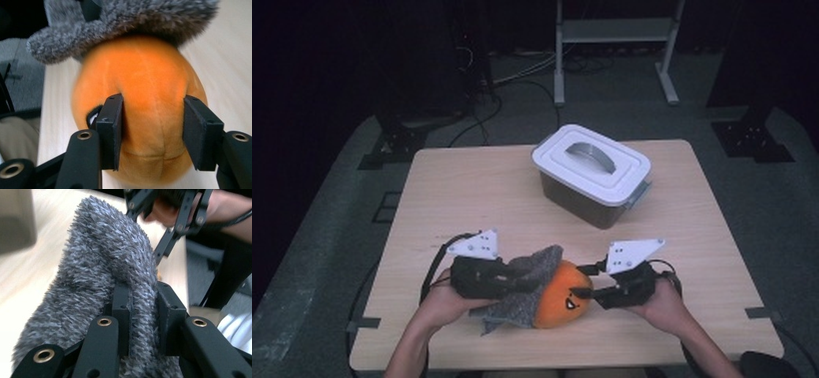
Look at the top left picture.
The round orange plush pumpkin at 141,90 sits 3.4in from the camera.
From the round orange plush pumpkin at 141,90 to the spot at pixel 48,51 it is 3.5in.
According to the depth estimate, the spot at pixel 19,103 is 42.6in from the camera.
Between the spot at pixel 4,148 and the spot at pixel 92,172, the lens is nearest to the spot at pixel 92,172.
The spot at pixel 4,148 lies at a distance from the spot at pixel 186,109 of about 11.9in.
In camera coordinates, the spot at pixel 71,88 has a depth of 10.5in.
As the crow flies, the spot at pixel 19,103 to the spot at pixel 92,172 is 47.9in.
